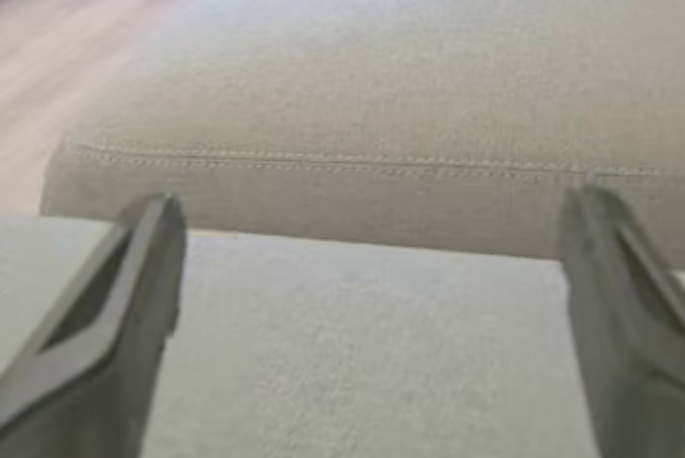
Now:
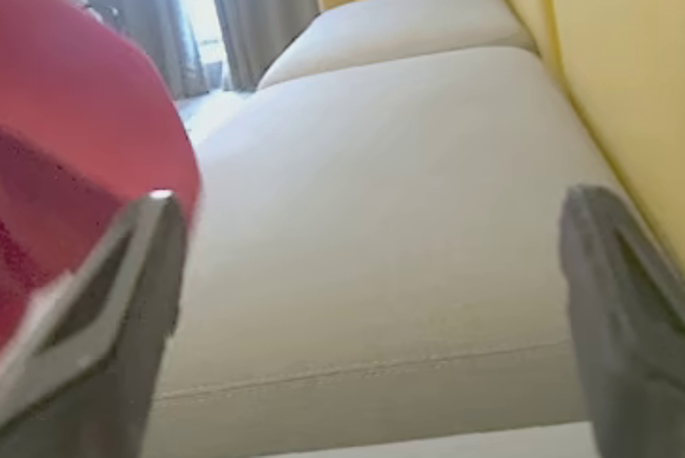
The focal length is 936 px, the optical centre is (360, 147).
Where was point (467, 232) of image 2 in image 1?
[630, 34]
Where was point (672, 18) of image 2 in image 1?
out of view
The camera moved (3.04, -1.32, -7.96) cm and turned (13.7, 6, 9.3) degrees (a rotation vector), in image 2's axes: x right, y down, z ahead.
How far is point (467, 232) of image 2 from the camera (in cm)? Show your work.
In image 1: (630, 34)
Lens distortion: small
Without the rotation = (630, 34) rotated by (-13.7, -6, -9.3) degrees = (522, 225)
Shift in x = 522 − 467 = 55 px
Pixels from centre = 522 − 360 = 162 px
Depth = (focal length × move right − pixels from centre × move ahead) / shift = (936 × 3.04 − 162 × (-7.96)) / 55 = (2845.44 − (-1289.52)) / 55 = 4134.96 / 55 = 75.2 cm
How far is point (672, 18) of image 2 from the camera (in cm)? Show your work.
In image 1: out of view, so can't triangulate
Depth ≈ 66.6 cm
